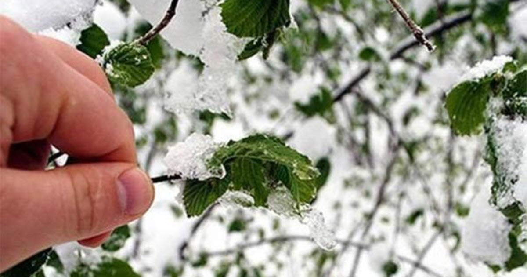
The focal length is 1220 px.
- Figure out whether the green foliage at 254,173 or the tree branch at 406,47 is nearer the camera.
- the green foliage
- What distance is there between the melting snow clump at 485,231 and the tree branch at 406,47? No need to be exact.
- 326 mm
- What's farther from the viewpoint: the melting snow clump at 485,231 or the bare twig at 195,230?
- the bare twig
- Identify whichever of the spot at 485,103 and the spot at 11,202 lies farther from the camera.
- the spot at 485,103
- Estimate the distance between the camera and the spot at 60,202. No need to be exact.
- 343 mm
